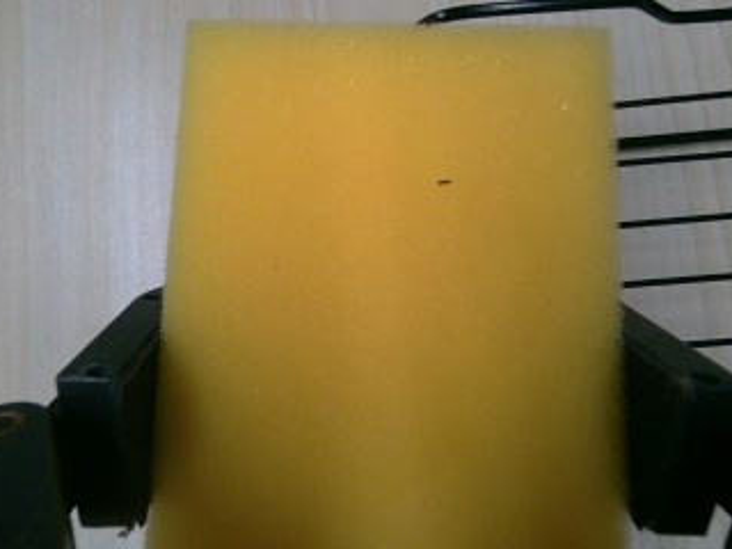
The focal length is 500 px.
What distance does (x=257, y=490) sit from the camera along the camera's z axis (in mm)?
67

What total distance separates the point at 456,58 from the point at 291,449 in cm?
5.9

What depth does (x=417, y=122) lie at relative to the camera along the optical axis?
7.0cm

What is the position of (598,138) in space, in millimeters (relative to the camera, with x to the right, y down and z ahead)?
(33, -19, 73)

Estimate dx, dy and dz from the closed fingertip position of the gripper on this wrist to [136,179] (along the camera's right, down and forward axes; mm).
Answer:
(-84, -42, 64)

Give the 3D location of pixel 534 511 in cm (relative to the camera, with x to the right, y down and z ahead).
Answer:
(2.3, 3.2, 6.9)

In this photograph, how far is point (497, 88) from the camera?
0.071 m

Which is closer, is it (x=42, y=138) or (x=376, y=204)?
(x=376, y=204)

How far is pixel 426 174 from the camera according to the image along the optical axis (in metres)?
0.069

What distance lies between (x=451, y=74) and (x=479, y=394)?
0.044m

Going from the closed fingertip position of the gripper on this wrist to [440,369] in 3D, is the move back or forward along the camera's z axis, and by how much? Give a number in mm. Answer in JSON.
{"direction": "back", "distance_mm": 44}

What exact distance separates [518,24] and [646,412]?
165mm

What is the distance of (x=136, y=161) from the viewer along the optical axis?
17.8 cm

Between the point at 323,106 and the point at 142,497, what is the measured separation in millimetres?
60

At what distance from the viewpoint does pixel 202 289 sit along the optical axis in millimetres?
67

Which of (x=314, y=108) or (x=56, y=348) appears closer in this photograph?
(x=314, y=108)

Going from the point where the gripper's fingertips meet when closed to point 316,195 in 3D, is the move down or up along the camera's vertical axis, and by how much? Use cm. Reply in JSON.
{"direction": "up", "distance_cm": 1.7}

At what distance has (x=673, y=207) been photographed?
184 millimetres

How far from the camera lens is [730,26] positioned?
19.4cm

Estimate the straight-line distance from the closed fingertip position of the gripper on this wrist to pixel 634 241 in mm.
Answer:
118

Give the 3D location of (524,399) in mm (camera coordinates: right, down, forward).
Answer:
(21, 17, 69)

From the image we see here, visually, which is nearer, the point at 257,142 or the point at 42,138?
the point at 257,142

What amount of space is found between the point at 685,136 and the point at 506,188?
155mm

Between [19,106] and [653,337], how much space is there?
8.48 inches

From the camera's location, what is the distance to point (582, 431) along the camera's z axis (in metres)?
0.071
